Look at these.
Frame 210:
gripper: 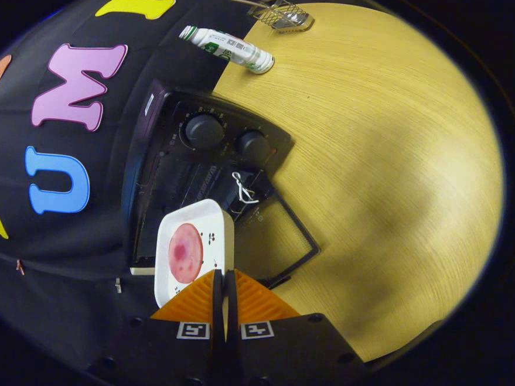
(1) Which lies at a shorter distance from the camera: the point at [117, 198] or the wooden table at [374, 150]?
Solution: the wooden table at [374, 150]
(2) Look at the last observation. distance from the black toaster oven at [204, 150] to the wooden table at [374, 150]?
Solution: ~198 millimetres
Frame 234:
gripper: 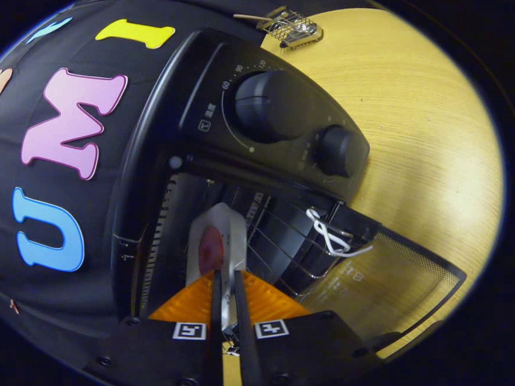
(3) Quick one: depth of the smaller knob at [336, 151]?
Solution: ~108 millimetres
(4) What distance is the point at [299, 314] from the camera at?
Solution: ~78 millimetres
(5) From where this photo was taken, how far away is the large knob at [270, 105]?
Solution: ~67 millimetres
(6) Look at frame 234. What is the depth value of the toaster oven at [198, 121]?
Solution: ~65 millimetres
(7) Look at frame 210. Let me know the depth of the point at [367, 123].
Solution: ~198 millimetres
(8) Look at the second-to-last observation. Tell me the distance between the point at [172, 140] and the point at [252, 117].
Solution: ~92 millimetres
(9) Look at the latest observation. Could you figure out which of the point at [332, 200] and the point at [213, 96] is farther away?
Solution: the point at [332, 200]
